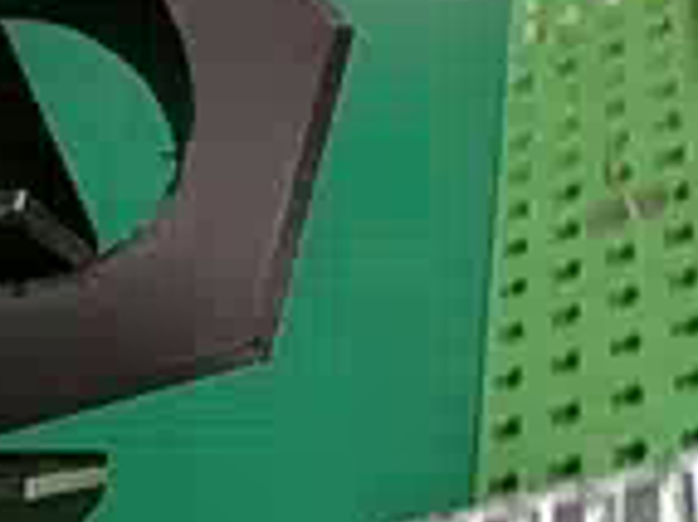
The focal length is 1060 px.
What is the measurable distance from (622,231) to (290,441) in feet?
1.292

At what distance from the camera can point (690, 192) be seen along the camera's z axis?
852 millimetres

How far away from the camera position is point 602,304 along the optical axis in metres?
0.822

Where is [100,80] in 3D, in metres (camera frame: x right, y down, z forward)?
(-0.122, -0.090, 0.571)

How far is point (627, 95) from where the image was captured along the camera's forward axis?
3.251 feet

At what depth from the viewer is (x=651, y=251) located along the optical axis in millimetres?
830

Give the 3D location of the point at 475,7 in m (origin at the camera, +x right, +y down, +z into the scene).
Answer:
(0.135, -0.262, 1.109)

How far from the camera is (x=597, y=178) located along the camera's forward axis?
93.0 centimetres

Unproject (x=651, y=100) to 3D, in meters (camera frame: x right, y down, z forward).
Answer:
(0.282, -0.150, 0.963)

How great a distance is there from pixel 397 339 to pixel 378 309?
0.026m

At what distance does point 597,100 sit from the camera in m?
1.010

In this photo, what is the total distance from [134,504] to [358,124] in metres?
0.384

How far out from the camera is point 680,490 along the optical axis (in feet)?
1.573

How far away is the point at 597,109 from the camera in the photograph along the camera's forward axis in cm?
100.2

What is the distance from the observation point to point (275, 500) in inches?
22.46

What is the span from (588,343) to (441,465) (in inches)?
6.27
